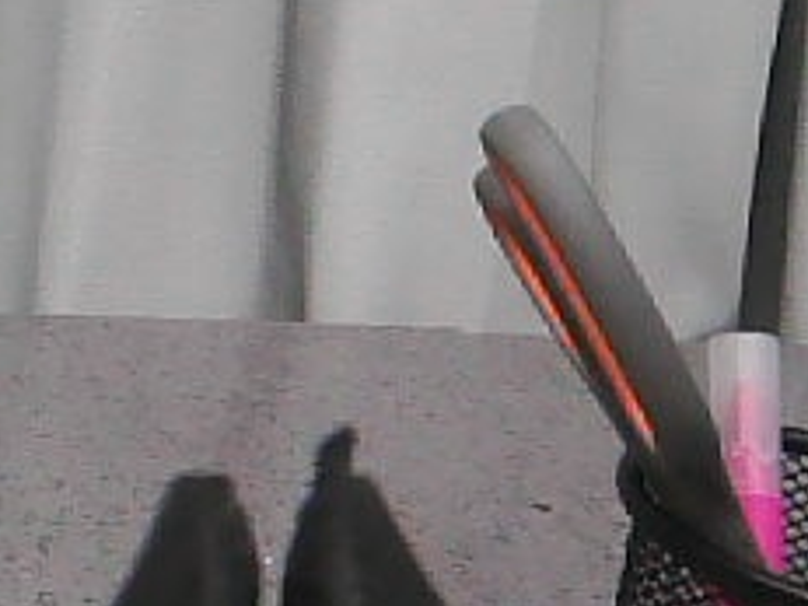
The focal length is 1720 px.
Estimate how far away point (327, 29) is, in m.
0.694
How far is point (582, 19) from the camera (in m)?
0.714
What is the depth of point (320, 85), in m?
0.700
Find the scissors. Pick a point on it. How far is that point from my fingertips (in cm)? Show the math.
Where the fingertips would meet: at (272, 600), depth ≈ 11.6 cm
Scissors: at (568, 257), depth ≈ 30.9 cm
Forward = object depth − fingertip depth = 30.9 − 11.6 = 19.3 cm
Right of the fingertips ≈ 5.2 cm
Down from the fingertips ≈ -0.6 cm
Straight-line distance = √(forward² + right² + down²) = √(19.3² + 5.2² + (-0.6)²) = 20.0 cm
